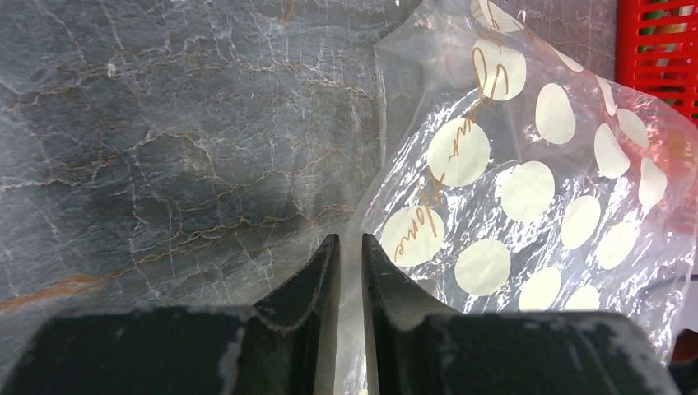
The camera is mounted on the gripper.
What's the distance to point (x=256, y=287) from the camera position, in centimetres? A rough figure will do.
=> About 15 centimetres.
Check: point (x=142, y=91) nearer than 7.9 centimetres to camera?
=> no
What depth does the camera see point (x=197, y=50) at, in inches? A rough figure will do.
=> It's roughly 4 inches from the lens.
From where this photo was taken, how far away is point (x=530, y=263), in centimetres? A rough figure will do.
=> I'd estimate 21 centimetres.
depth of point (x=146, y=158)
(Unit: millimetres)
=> Roughly 110 millimetres from the viewpoint.
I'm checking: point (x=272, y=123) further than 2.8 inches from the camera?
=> yes
